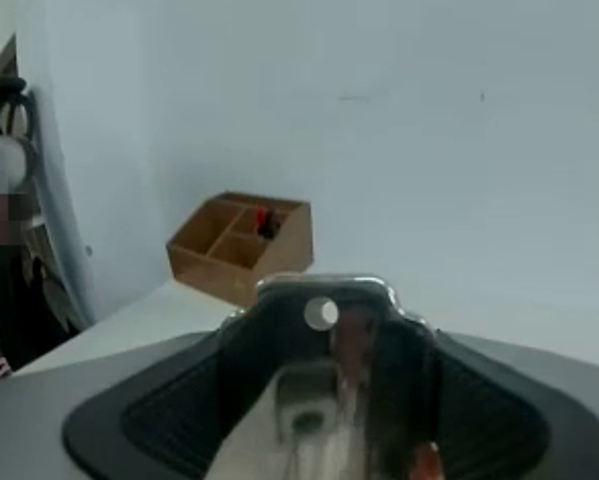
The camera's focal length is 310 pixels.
So how far away from us is the box seen at (x=240, y=246) in this picture? -> About 0.487 metres
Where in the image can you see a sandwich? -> Not in view
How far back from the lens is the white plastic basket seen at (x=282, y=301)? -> Not in this picture
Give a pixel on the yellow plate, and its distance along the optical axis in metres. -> Not visible
